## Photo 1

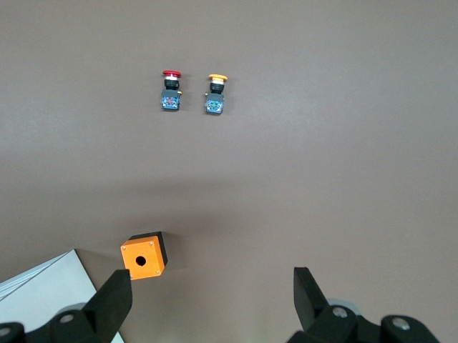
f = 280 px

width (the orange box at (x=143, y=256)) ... 3.4 inches.
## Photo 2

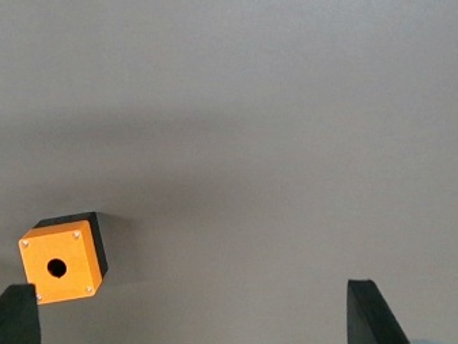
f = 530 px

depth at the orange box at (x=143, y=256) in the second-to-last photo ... 22.6 inches.
